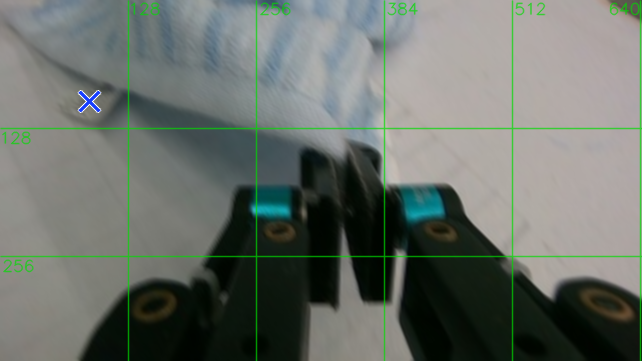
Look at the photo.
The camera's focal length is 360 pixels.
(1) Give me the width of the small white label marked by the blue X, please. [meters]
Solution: 0.022
